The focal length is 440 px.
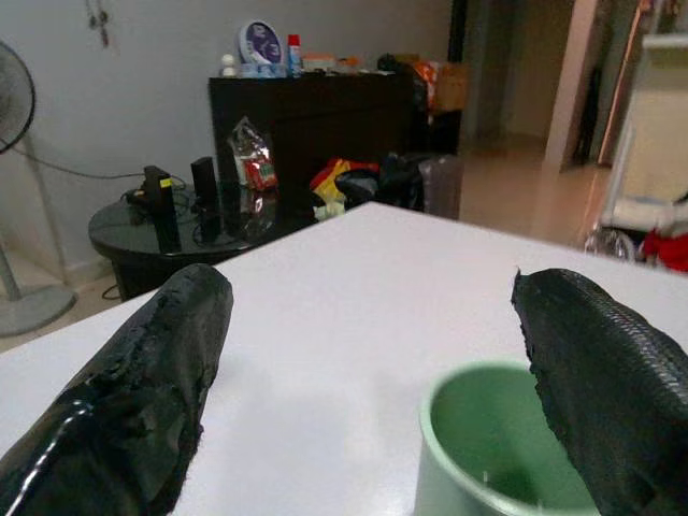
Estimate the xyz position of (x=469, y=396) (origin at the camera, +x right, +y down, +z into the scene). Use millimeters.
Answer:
(61, 69, 213)

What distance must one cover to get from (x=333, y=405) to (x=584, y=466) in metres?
0.231

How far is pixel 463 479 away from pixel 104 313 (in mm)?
355

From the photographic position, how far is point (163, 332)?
0.227ft

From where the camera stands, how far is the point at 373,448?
0.260 m

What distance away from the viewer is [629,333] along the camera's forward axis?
68 millimetres

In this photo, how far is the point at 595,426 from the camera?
0.072m

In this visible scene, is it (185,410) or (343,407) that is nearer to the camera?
(185,410)

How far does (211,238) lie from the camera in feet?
3.980

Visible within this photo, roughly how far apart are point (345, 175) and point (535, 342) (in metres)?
1.257

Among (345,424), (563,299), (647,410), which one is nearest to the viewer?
(647,410)

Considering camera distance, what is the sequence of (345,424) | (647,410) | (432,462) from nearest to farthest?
1. (647,410)
2. (432,462)
3. (345,424)

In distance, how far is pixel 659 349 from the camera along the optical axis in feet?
0.209

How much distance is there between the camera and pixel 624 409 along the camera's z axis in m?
0.064

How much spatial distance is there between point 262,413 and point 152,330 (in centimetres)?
24.0

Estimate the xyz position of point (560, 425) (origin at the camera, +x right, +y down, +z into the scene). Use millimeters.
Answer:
(42, 33, 84)

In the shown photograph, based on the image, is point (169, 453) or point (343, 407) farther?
point (343, 407)

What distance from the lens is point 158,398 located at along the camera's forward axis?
6.6 cm

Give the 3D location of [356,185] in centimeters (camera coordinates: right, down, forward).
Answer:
(3.7, -20.2, 126.4)

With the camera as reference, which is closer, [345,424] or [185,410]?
[185,410]

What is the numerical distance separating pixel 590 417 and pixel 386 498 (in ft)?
0.615

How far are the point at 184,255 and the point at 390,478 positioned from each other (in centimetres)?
99.9

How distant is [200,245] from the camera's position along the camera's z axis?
3.858 ft
